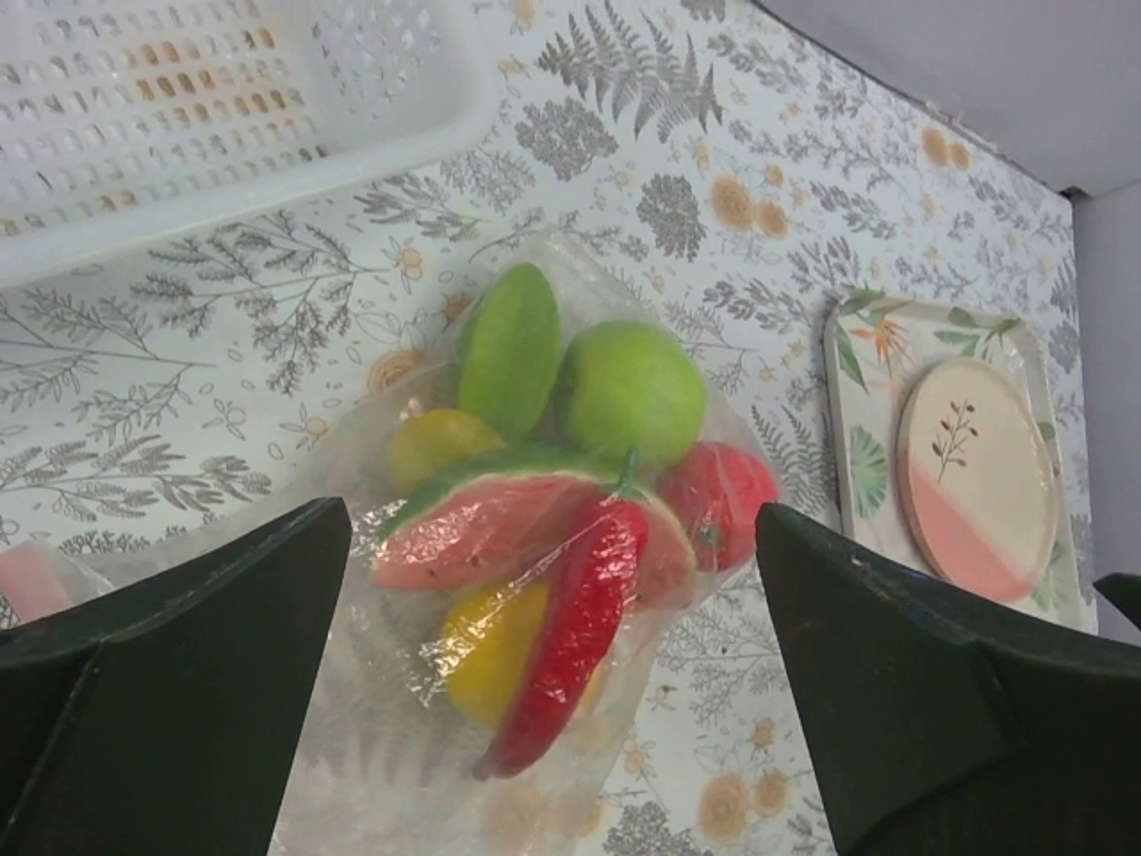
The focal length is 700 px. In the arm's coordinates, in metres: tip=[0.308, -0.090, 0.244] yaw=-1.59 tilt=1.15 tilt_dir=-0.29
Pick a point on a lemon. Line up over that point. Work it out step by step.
Lemon: at (434, 441)
Spot straight below the gripper: (316, 549)
Error right in the image ≈ 0.040 m
Error up in the image ≈ 0.050 m
Image right, in the arm's axes = (cos(yaw), sin(yaw)) = (cos(-1.59), sin(-1.59)) = (-0.019, -1.000)
Image up, in the arm's axes = (-sin(yaw), cos(yaw)) = (1.000, -0.019)
Move = error right × image right + error up × image up = 0.040 × (-0.019, -1.000) + 0.050 × (1.000, -0.019) = (0.049, -0.041) m
New position = tip + move = (0.308, -0.090) + (0.049, -0.041) = (0.357, -0.131) m
Length of the move = √(0.049² + (-0.041)²) = 0.064 m
Already lined up (within 0.02 m)? 0.064 ≥ 0.02, so no
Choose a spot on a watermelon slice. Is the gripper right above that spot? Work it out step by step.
Watermelon slice: at (492, 518)
Spot straight below the gripper: (316, 549)
Error right in the image ≈ 0.051 m
Error up in the image ≈ 0.012 m
Image right, in the arm's axes = (cos(yaw), sin(yaw)) = (cos(-1.59), sin(-1.59)) = (-0.019, -1.000)
Image up, in the arm's axes = (-sin(yaw), cos(yaw)) = (1.000, -0.019)
Move = error right × image right + error up × image up = 0.051 × (-0.019, -1.000) + 0.012 × (1.000, -0.019) = (0.011, -0.051) m
New position = tip + move = (0.308, -0.090) + (0.011, -0.051) = (0.319, -0.141) m
Length of the move = √(0.011² + (-0.051)²) = 0.052 m
Lined up (within 0.02 m)? 0.052 ≥ 0.02, so no
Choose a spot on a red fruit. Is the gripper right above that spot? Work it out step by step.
Red fruit: at (719, 489)
Spot straight below the gripper: (316, 549)
Error right in the image ≈ 0.172 m
Error up in the image ≈ 0.032 m
Image right, in the arm's axes = (cos(yaw), sin(yaw)) = (cos(-1.59), sin(-1.59)) = (-0.019, -1.000)
Image up, in the arm's axes = (-sin(yaw), cos(yaw)) = (1.000, -0.019)
Move = error right × image right + error up × image up = 0.172 × (-0.019, -1.000) + 0.032 × (1.000, -0.019) = (0.029, -0.173) m
New position = tip + move = (0.308, -0.090) + (0.029, -0.173) = (0.337, -0.263) m
Length of the move = √(0.029² + (-0.173)²) = 0.175 m
Lined up (within 0.02 m)? 0.175 ≥ 0.02, so no
